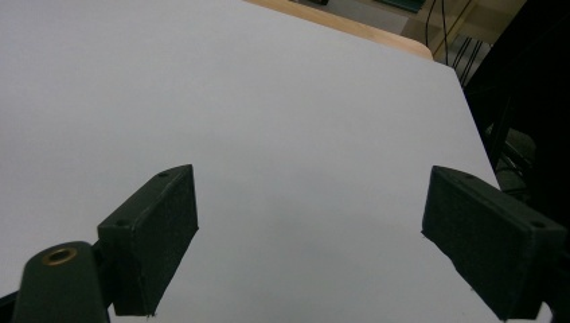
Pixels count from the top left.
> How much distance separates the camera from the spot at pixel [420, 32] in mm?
1373
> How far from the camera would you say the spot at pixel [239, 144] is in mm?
207
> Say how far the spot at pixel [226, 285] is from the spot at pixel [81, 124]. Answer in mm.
142
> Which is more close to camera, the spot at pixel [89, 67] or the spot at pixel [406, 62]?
spot at pixel [89, 67]
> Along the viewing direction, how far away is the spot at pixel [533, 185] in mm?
1061
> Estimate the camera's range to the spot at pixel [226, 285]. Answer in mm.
146
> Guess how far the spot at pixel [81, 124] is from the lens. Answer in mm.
190
